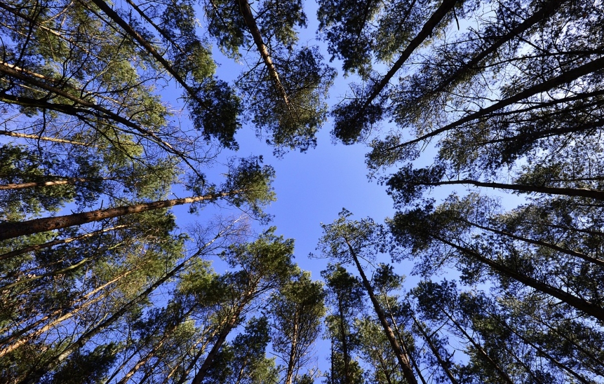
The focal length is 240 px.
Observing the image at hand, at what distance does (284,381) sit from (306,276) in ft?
14.5

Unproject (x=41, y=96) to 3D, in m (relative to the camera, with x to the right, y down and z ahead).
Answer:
(-8.40, -3.08, 7.59)

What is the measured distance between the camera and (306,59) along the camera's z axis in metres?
7.69

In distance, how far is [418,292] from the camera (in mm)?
11578

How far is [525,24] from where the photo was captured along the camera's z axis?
543cm

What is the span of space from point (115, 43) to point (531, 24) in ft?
38.0

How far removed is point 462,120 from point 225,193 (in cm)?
862

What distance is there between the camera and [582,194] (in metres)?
5.25

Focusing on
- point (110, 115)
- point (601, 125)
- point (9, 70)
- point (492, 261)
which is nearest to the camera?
point (9, 70)

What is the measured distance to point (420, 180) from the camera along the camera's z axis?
9.93 metres

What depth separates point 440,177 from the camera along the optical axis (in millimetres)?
9500

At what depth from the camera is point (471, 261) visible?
401 inches

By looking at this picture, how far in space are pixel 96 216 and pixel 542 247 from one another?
610 inches

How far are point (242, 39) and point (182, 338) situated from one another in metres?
10.6

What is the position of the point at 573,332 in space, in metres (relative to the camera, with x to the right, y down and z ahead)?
(9.67, 4.99, 8.39)

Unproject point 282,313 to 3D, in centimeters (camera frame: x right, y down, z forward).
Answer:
(-94, 574, 1120)

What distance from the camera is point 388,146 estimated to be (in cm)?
1021

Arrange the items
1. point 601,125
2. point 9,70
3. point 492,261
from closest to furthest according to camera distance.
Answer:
1. point 9,70
2. point 601,125
3. point 492,261

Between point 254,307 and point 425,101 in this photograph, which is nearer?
point 425,101

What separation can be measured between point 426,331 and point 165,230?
12.1 m

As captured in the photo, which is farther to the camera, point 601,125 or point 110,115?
point 601,125

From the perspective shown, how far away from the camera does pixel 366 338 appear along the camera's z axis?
36.2 feet
